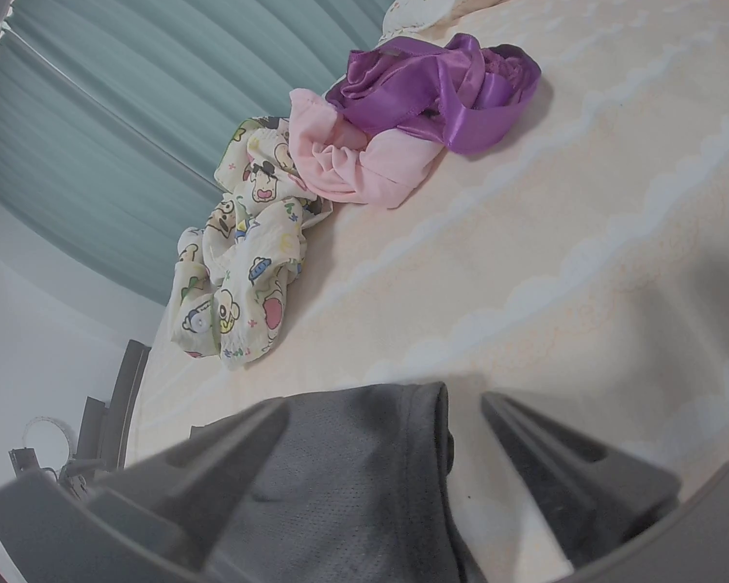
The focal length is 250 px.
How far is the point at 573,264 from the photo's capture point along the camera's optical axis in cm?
8.8

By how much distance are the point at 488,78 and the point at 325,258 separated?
0.649ft

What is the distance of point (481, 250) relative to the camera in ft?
0.406

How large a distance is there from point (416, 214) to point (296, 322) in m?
0.132

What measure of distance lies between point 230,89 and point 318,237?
4.735 feet

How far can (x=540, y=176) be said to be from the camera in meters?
0.113

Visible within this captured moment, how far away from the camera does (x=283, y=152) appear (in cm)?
21.9

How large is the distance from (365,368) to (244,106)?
157.3 centimetres

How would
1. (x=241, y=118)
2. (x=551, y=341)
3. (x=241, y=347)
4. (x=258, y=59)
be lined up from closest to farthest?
(x=551, y=341)
(x=241, y=347)
(x=258, y=59)
(x=241, y=118)

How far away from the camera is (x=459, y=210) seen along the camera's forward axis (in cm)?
14.4

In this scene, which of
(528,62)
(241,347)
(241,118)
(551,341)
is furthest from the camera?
(241,118)

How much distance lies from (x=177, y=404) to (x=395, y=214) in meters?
0.489

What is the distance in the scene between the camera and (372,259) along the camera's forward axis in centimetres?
18.1

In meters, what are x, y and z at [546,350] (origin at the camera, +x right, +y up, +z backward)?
(0.072, -0.025, -0.085)

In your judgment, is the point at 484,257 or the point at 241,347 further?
the point at 241,347

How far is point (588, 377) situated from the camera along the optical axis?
0.071 meters

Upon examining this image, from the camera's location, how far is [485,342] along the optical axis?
0.105 m

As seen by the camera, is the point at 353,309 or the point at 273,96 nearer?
the point at 353,309

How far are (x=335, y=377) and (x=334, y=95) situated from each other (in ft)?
0.838

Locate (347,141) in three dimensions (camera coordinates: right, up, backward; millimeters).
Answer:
(-16, 129, -196)

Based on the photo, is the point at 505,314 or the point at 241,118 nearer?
the point at 505,314

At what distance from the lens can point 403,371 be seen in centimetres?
12.7

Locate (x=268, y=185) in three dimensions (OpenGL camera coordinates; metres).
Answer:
(-0.087, 0.094, -0.207)
